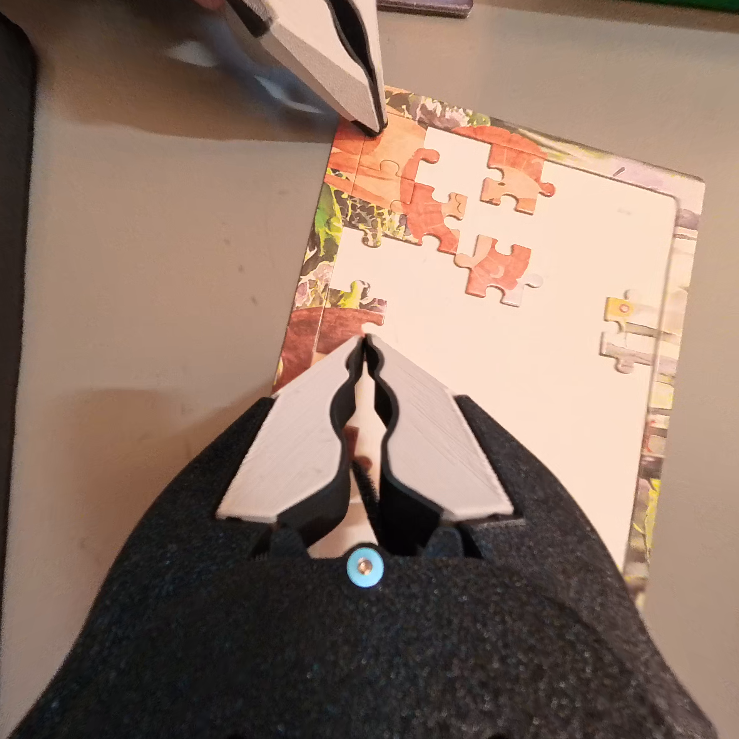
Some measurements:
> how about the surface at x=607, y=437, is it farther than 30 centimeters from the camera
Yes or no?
no
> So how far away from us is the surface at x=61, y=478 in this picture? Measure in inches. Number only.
6
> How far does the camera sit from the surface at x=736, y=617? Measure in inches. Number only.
7
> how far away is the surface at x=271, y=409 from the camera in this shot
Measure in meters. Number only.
0.09
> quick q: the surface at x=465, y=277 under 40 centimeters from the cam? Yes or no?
yes
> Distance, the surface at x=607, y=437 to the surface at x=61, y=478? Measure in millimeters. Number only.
277
